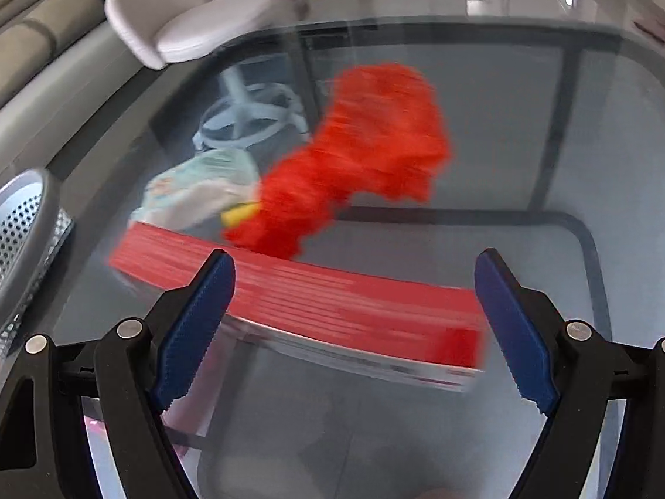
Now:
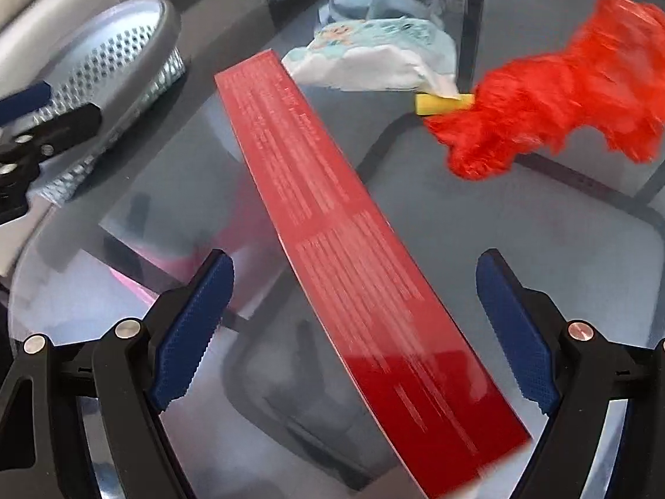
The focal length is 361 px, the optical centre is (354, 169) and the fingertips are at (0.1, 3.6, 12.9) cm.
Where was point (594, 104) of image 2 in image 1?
[335, 179]
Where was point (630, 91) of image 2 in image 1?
[354, 158]
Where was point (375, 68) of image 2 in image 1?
[196, 204]
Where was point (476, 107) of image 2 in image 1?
[259, 210]
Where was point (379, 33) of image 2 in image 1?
[191, 174]
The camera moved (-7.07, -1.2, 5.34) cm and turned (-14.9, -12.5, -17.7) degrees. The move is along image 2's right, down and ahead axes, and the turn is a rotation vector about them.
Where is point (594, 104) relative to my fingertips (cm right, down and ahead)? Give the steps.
In image 1: (335, 179)
Lens distortion: too large to triangulate
Depth: about 13.5 cm
Right of the camera: about 10.9 cm
Down from the camera: about -2.9 cm
Offset = (right, down, depth) - fingertips = (10.9, -2.9, 13.5) - (0.1, 3.6, 12.9) = (10.8, -6.5, 0.6) cm
Between the fingers? no
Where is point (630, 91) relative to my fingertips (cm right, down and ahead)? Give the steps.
In image 1: (354, 158)
Lens distortion: too large to triangulate
Depth: about 11.9 cm
Right of the camera: about 11.9 cm
Down from the camera: about -3.4 cm
Offset = (right, down, depth) - fingertips = (11.9, -3.4, 11.9) - (0.1, 3.6, 12.9) = (11.8, -7.0, -1.0) cm
Between the fingers? no
